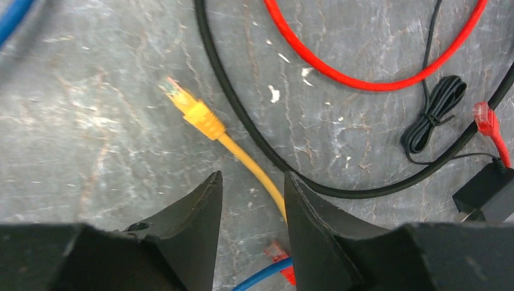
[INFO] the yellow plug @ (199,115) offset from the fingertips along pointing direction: 2.2 centimetres.
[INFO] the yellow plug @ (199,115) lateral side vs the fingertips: Left.
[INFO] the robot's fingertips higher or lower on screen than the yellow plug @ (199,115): Lower.
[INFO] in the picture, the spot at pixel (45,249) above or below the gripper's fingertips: Below.
